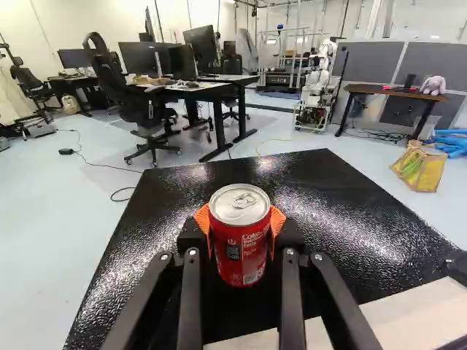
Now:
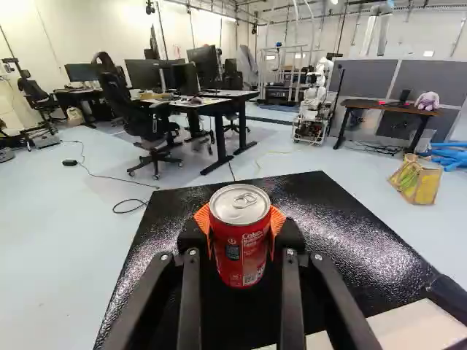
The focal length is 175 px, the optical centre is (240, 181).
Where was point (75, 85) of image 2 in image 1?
[69, 72]
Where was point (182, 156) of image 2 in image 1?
[180, 144]
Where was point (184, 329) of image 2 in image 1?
on the gripper
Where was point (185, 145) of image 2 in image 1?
[183, 133]
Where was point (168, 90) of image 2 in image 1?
[164, 75]
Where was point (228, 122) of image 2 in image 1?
[227, 109]
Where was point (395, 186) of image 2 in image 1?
[397, 173]
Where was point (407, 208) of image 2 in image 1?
[409, 195]
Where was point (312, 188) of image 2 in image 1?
[317, 165]
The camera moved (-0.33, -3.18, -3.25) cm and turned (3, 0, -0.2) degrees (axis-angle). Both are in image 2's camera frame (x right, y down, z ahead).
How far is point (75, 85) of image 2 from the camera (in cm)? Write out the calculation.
Match in image 1: (69, 72)
Lens distortion: too large to triangulate
Depth by eye ~ 413.6 cm
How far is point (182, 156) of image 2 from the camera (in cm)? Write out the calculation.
Match in image 1: (180, 144)
Lens distortion: small
With the camera's turn undone = (180, 144) rotated by (-3, 0, 0.2) degrees = (181, 153)
Shift in y = 153 - 156 = -3 px, too small to triangulate
Depth by eye ~ 255.5 cm
